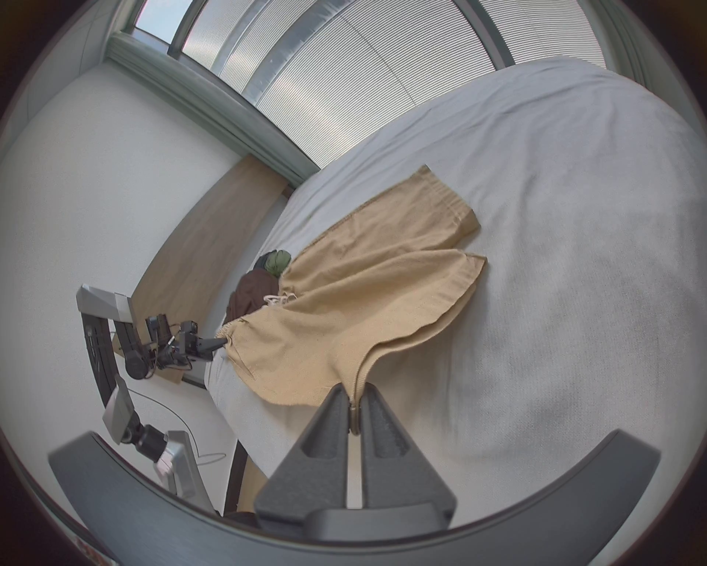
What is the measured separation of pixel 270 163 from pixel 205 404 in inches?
62.62

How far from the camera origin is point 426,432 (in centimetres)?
14.8

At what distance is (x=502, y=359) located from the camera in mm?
138

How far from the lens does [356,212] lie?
465 millimetres

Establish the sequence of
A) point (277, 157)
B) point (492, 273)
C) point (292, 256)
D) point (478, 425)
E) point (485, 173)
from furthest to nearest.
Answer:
point (277, 157)
point (292, 256)
point (485, 173)
point (492, 273)
point (478, 425)

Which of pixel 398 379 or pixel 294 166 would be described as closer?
pixel 398 379

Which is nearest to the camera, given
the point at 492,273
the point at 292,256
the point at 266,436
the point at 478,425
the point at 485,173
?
the point at 478,425

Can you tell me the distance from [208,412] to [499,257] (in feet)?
4.15

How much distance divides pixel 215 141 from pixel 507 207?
5.821ft

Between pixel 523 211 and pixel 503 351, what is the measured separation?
17.2 cm

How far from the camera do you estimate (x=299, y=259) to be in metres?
0.49

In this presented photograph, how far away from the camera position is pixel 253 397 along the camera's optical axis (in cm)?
37.3

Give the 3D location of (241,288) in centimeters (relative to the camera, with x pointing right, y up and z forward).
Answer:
(-39.8, -1.9, 62.3)

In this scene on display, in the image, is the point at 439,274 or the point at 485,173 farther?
the point at 485,173

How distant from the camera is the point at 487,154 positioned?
0.26 metres

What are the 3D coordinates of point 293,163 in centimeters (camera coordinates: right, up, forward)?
(-42.8, 85.9, 120.9)

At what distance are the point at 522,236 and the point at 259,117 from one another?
5.048 feet

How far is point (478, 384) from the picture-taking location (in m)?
0.14

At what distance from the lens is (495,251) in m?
0.19

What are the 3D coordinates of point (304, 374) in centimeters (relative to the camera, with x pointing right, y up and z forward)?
(-6.9, -13.1, 25.4)

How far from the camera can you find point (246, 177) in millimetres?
1123

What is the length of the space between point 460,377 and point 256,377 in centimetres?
29.8

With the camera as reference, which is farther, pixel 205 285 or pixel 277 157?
pixel 277 157
